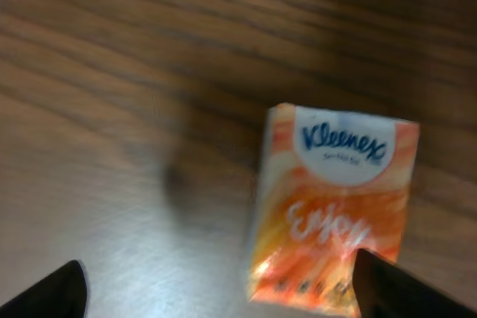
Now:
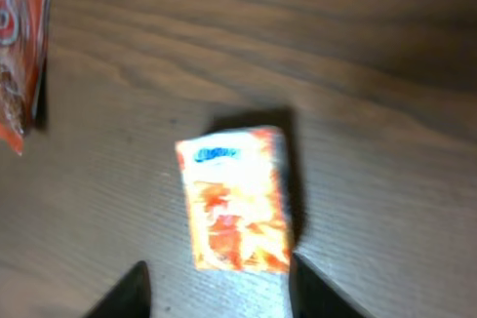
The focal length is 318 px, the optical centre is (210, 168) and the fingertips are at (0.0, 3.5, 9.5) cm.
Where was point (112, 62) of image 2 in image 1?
[106, 133]
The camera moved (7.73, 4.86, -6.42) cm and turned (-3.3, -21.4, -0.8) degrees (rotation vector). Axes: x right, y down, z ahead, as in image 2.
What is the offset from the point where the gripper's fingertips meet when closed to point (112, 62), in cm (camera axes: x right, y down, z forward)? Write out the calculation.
In image 1: (106, 133)
Lens distortion: small
With the camera's turn undone = (106, 133) rotated by (3.3, 21.4, 0.8) degrees = (229, 116)
Disparity in x = 229 - 112 = 117 px
Pixels from centre = 229 - 210 = 19 px
Depth = (focal length * move right - pixels from centre * move ahead) / disparity = (318 * 7.73 - 19 * (-6.42)) / 117 = (2458.14 - (-121.98)) / 117 = 2580.12 / 117 = 22.1 cm
Right of the camera = (x - centre x) * depth / focal length = (112 - 210) * 22.1 / 318 = -6.8 cm
Down from the camera = (y - centre y) * depth / focal length = (62 - 168) * 22.1 / 318 = -7.4 cm
Offset = (right, down, depth) - fingertips = (-6.8, -7.4, 22.1) - (0.0, 3.5, 9.5) = (-6.8, -10.9, 12.6) cm
Would closing now pinch that exact spot? no
